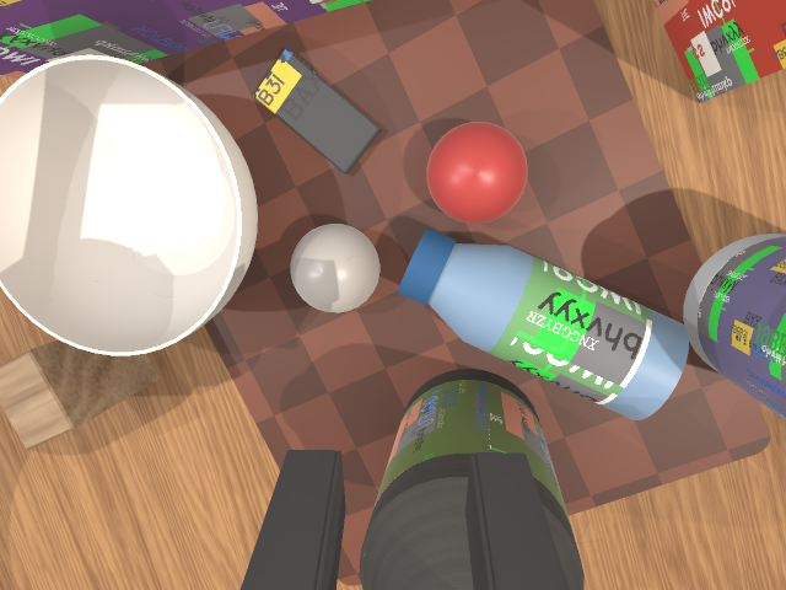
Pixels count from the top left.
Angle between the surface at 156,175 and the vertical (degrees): 90
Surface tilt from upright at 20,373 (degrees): 90
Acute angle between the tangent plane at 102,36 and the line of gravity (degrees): 0
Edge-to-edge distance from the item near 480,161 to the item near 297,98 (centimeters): 2.8
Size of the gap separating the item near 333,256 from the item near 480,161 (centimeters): 3.2
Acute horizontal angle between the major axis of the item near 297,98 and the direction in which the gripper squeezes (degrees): 40
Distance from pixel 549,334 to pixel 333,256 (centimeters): 8.8
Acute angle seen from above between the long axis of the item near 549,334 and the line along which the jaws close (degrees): 24
